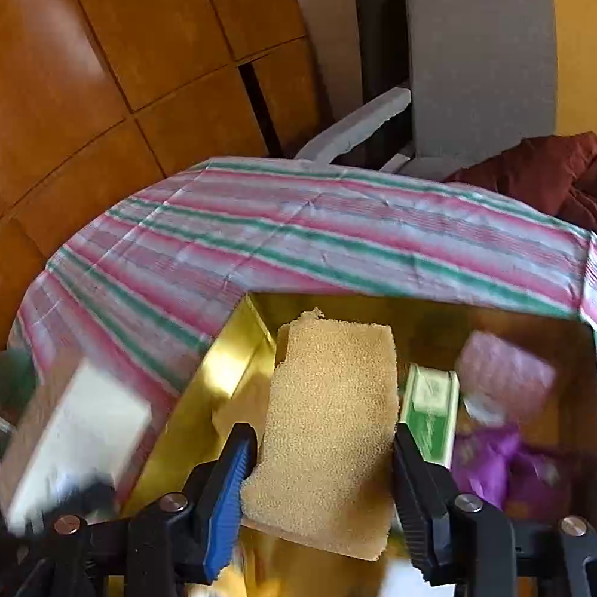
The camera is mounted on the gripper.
[request] Would a 2 cm slot accommodate the yellow sponge at x=319, y=484 widthwise?
[reply] no
[request] Measure how far the yellow sponge at x=319, y=484 and the gold tray at x=328, y=590 are from each other.
[reply] The distance is about 15.0 cm.
[request] Distance from camera: which is greater, the gold tray or the yellow sponge at x=319, y=484?
[reply] The more distant is the gold tray.
